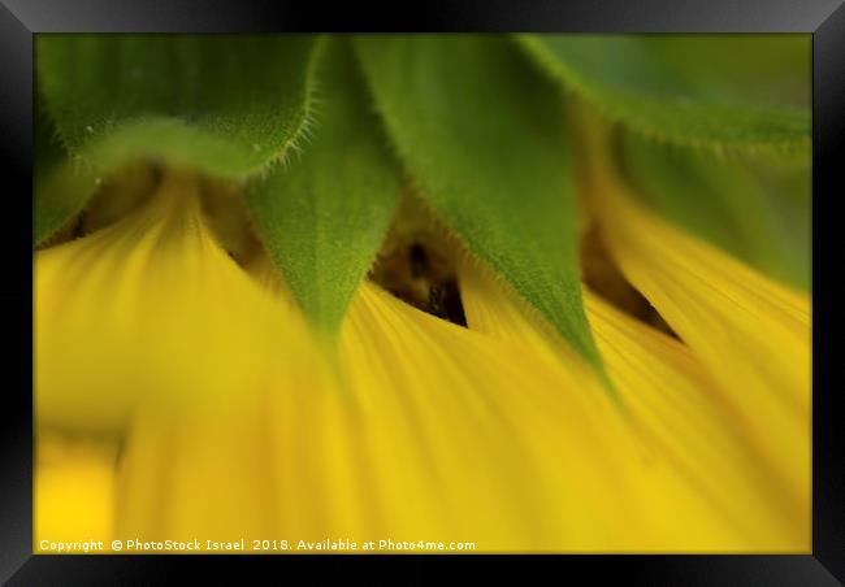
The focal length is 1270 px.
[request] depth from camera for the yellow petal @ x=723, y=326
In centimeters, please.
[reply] 10.8 centimeters from the camera.
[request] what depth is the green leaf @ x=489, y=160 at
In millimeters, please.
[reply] The camera is 108 millimeters from the green leaf @ x=489, y=160.
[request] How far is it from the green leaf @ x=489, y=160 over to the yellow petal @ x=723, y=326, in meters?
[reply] Close to 0.025 meters.
